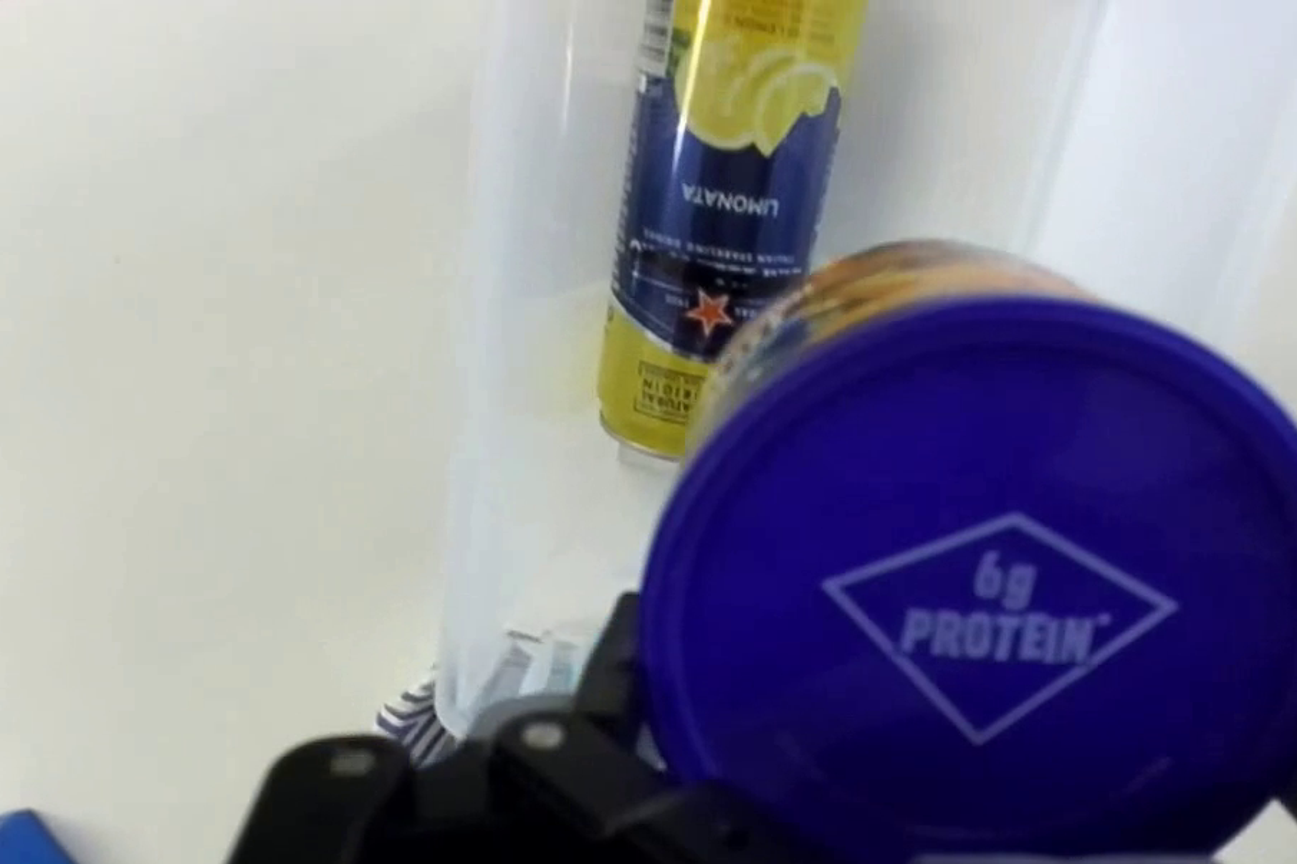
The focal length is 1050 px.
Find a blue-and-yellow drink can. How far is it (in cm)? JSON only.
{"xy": [747, 59], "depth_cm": 26.1}
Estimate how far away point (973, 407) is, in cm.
11.6
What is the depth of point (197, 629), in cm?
43.2
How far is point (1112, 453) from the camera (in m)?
0.12
